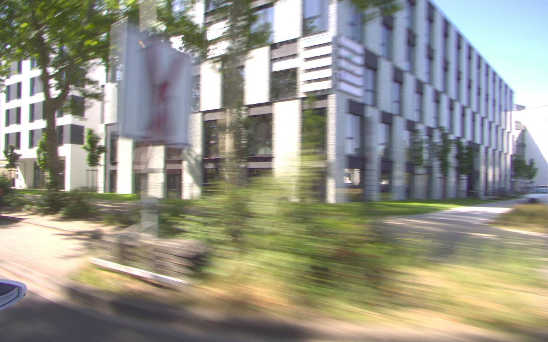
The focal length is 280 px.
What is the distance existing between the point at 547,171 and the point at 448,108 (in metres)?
50.7

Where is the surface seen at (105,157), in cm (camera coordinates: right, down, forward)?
(-1634, -172, 2710)

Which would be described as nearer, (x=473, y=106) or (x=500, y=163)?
(x=473, y=106)

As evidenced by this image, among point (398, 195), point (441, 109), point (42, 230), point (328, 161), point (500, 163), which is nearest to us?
point (42, 230)

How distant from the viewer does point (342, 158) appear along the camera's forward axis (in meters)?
17.3

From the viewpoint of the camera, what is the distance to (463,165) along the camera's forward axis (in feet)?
75.0

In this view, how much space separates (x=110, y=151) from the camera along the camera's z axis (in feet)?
88.3

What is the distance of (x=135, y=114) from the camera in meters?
4.01

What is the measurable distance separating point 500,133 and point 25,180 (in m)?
72.8

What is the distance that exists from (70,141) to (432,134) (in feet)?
122

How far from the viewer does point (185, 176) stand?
22187 mm

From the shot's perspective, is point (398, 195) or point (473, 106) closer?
point (398, 195)

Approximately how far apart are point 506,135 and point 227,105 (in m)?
58.0

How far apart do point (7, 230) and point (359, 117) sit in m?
18.6

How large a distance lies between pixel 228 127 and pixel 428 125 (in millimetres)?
25505

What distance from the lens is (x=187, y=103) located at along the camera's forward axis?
15.3 feet

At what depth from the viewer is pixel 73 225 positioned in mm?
8006

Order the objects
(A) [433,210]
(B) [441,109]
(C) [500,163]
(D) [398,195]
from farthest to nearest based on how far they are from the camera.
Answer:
(C) [500,163]
(B) [441,109]
(D) [398,195]
(A) [433,210]

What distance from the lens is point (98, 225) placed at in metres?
8.20

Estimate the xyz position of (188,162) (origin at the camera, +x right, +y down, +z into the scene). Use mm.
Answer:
(-6734, -1049, 22060)

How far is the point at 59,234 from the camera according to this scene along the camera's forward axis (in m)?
7.10

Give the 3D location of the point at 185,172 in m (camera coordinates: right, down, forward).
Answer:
(-7.08, -0.27, 22.19)

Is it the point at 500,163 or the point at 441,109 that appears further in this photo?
the point at 500,163
